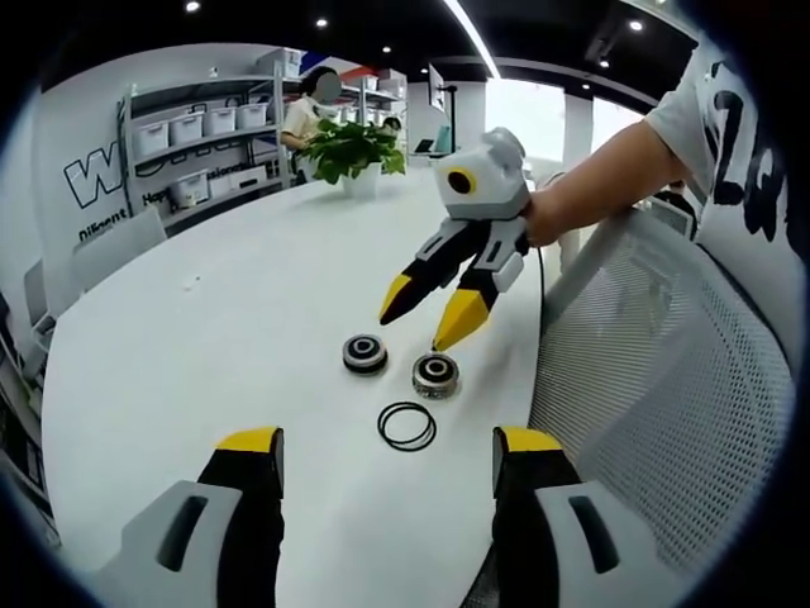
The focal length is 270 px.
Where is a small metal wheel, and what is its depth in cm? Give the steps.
Pixel: (363, 351)
Endpoints: (343, 354), (386, 354)
Size in pixels = 386 - 343 = 43 px
Real size ≈ 4.1 cm
Depth = focal length · real size / size in pixels = 270 · 4.1 / 43 = 25.7 cm
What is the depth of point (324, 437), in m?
0.195
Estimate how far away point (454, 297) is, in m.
0.192
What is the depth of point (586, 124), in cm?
332.3
